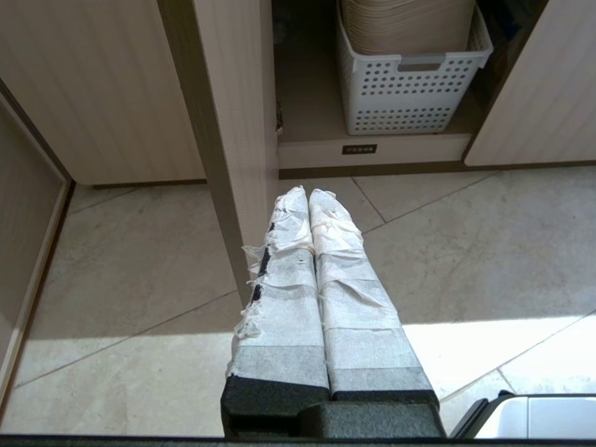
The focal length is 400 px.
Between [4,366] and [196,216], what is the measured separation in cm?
44.4

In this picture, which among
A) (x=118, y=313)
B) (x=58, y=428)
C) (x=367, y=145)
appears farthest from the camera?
(x=367, y=145)

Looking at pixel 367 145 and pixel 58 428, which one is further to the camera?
pixel 367 145

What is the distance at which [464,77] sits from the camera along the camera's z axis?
0.782 metres

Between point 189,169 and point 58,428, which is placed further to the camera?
point 189,169

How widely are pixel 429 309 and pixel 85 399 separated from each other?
2.088 ft

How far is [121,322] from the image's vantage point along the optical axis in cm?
73.3

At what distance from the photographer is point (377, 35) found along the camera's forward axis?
72.0 cm

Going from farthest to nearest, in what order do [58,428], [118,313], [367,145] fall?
[367,145] > [118,313] > [58,428]

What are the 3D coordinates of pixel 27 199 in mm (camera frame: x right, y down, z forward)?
(-529, -47, 746)

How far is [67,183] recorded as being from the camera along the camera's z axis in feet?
2.908

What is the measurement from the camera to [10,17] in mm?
548

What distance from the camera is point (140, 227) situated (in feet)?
2.787

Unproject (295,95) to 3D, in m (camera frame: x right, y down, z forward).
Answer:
(-0.008, -0.309, 0.973)

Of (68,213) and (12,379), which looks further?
(68,213)

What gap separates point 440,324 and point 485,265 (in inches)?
6.50

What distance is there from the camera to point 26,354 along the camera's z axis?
69.4 centimetres

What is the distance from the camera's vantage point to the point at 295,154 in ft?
2.802

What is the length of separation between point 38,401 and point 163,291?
279 mm

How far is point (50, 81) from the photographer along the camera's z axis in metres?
0.639

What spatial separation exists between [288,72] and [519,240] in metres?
0.662

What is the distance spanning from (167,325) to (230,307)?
0.121 metres

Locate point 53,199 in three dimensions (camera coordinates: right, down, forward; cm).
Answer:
(-53.3, -5.2, 83.7)
